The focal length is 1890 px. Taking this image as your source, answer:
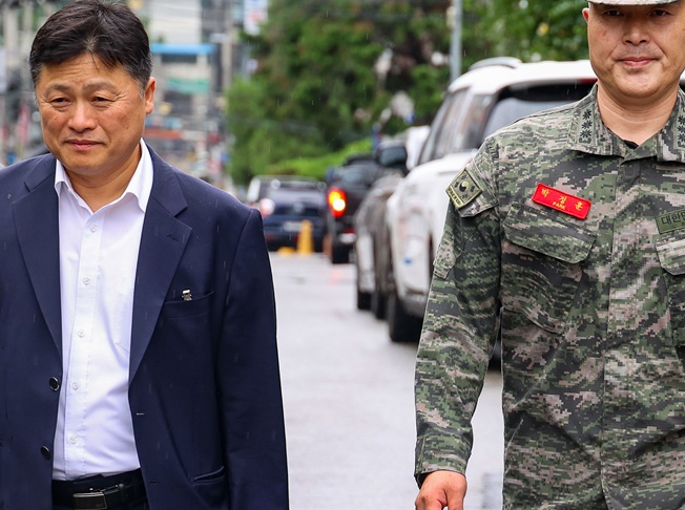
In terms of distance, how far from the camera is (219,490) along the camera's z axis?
3.78m

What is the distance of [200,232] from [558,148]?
29.2 inches

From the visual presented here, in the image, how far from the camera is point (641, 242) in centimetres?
372

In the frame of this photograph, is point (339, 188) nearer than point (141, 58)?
No

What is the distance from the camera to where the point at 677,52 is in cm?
380

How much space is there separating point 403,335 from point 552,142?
10.8m

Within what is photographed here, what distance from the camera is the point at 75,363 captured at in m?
3.67

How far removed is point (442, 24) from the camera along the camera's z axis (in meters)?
54.8

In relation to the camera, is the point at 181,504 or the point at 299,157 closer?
the point at 181,504

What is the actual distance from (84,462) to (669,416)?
1.14 metres

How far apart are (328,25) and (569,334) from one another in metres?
52.3

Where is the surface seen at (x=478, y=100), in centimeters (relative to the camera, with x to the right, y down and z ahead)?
(88, -100, 1217)

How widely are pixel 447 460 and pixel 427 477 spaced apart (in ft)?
0.17

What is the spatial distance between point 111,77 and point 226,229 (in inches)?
15.0

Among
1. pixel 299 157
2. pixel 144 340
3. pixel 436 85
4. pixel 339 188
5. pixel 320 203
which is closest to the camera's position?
pixel 144 340

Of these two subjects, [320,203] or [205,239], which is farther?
[320,203]

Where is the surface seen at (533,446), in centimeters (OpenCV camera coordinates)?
(38, 38, 375)

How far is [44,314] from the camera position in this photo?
3.66 m

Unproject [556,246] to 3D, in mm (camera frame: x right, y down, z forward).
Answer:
(422, -18, 3725)

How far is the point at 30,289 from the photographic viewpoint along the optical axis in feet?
12.1

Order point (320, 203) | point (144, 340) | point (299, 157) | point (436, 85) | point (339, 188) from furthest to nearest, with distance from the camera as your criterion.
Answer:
1. point (299, 157)
2. point (436, 85)
3. point (320, 203)
4. point (339, 188)
5. point (144, 340)

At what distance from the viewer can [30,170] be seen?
3.86m

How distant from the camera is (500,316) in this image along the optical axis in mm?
3873
